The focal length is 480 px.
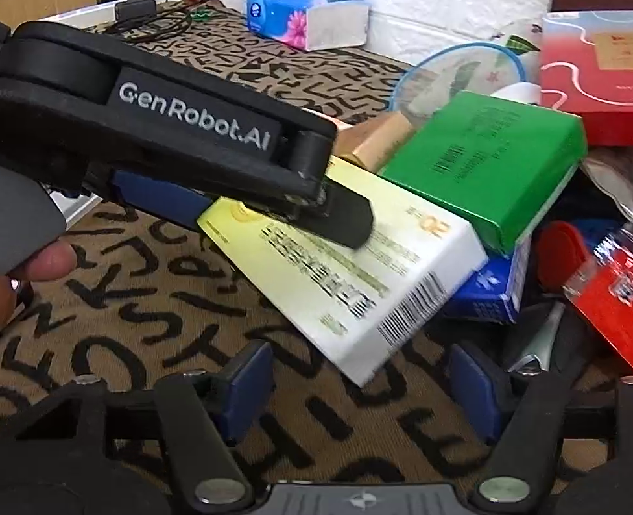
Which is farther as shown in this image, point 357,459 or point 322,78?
point 322,78

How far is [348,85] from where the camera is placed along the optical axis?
16.78 inches

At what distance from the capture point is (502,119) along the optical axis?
0.175 meters

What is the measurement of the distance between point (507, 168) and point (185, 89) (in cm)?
11.3

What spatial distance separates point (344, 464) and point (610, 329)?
0.104 metres

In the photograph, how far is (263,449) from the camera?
14.9cm

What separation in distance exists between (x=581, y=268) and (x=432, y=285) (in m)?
0.063

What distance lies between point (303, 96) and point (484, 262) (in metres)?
0.288

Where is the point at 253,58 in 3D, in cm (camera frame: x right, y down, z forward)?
(-7.3, -22.1, 51.0)

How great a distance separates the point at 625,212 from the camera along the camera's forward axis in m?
0.165

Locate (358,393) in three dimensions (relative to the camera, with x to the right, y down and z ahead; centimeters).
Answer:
(1.4, 4.8, 16.6)

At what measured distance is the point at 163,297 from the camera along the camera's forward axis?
21.1 cm

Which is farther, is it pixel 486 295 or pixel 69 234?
pixel 69 234

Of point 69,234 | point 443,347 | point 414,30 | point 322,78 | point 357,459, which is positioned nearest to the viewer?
point 357,459

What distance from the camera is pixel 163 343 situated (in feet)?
0.615

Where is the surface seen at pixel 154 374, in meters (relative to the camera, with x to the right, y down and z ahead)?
(-0.062, 0.045, 0.174)

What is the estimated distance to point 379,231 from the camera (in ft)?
0.536

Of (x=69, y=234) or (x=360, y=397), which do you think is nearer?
(x=360, y=397)

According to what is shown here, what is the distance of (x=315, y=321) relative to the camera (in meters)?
0.150

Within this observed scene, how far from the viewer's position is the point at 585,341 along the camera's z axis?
0.162 m

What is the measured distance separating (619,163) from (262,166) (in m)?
0.165

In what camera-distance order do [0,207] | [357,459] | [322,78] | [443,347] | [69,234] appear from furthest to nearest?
[322,78]
[69,234]
[443,347]
[357,459]
[0,207]

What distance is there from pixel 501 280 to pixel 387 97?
28.5 centimetres
